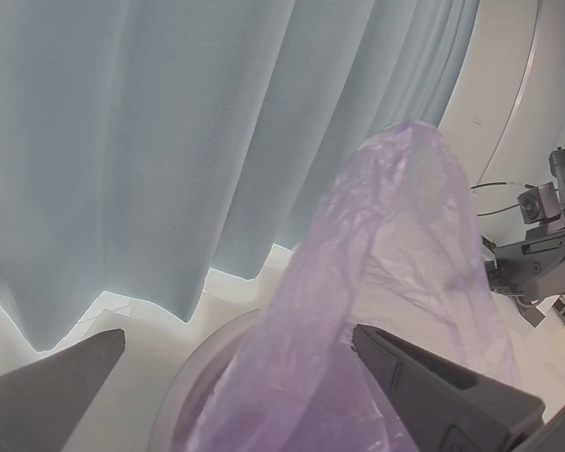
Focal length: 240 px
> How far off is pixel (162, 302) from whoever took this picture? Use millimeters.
Somewhere near 343 millimeters.
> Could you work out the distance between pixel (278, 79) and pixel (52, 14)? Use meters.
0.288 meters
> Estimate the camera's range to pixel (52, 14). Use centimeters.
Maybe 7.8 centimeters.
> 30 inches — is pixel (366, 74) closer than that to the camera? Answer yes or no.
yes
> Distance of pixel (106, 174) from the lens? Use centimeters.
The camera is 22.2 centimeters from pixel (106, 174).
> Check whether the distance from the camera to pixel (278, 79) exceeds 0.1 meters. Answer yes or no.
yes
